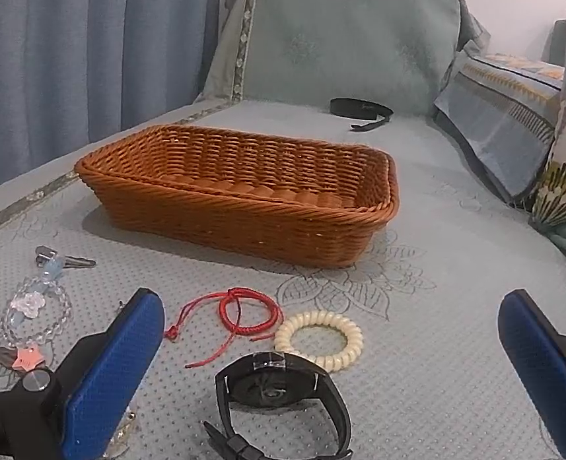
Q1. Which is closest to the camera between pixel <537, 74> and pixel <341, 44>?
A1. Pixel <537, 74>

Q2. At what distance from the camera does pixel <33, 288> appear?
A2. 273 millimeters

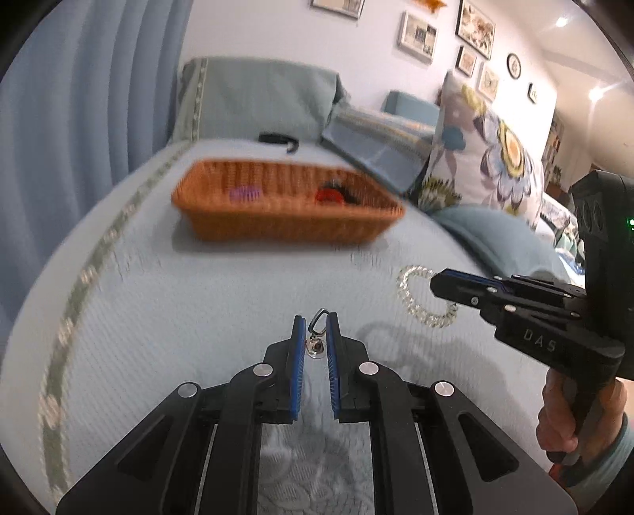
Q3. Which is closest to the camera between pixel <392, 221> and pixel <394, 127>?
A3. Pixel <392, 221>

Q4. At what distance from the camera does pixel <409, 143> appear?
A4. 619 millimeters

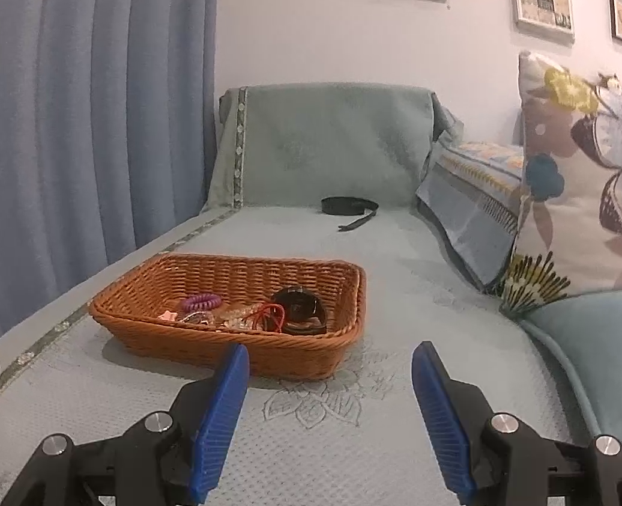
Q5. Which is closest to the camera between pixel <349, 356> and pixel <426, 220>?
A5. Pixel <349, 356>

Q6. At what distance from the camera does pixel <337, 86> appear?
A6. 1230 millimeters

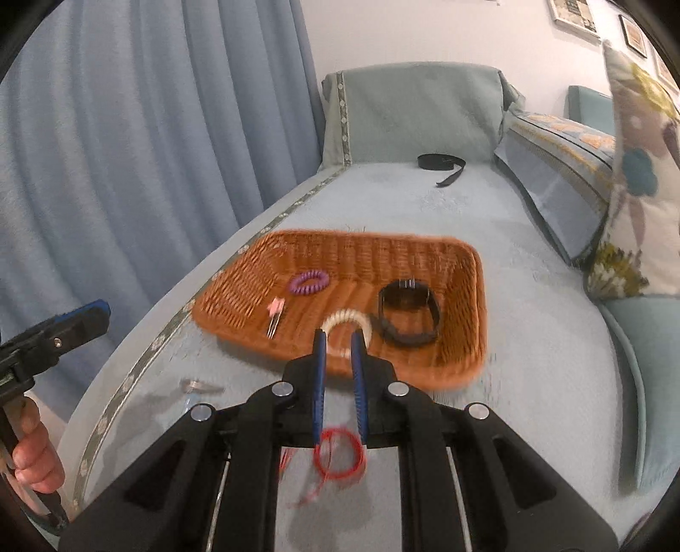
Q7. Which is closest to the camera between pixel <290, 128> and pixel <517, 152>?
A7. Pixel <517, 152>

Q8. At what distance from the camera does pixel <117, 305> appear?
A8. 405 millimeters

